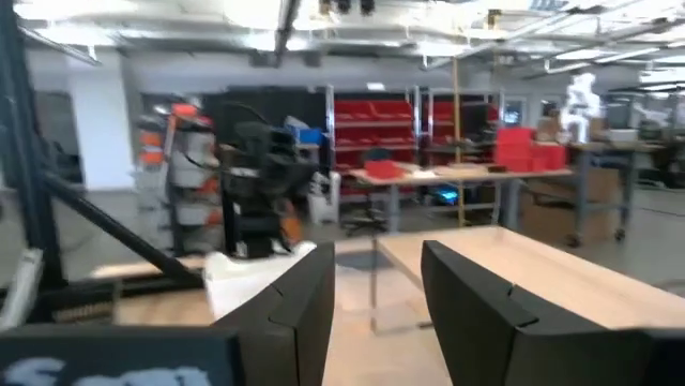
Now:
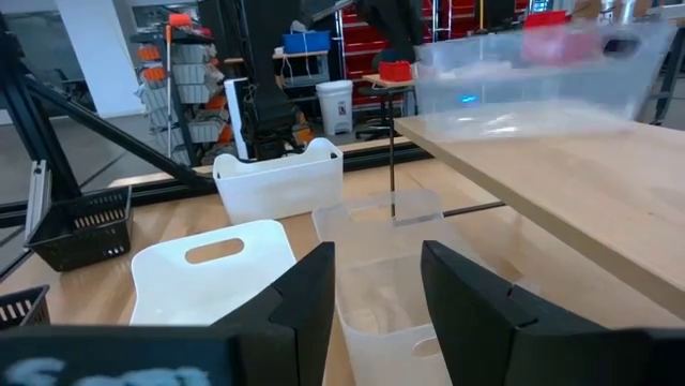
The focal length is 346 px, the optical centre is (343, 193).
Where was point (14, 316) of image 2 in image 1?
out of view
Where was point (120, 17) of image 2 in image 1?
[128, 102]
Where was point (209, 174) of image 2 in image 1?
[197, 270]
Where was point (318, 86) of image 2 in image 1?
[307, 177]
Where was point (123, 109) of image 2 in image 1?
[113, 185]
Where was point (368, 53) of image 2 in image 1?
[356, 149]
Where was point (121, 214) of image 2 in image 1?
[103, 308]
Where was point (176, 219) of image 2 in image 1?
[159, 316]
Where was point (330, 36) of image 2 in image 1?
[321, 133]
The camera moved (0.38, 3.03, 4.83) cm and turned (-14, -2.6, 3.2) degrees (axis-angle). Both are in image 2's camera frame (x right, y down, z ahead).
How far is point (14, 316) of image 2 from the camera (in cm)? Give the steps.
Same point in image 1: out of view, so can't triangulate
Depth by eye ≈ 31.7 cm
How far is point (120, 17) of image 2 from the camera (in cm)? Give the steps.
Same point in image 1: (128, 102)
Lens distortion: small
With the camera's turn undone = (128, 102) rotated by (14, 2.6, -3.2) degrees = (123, 21)
Disparity in y = 21 − 17 = 4 px, too small to triangulate
Depth by eye ≈ 391.7 cm
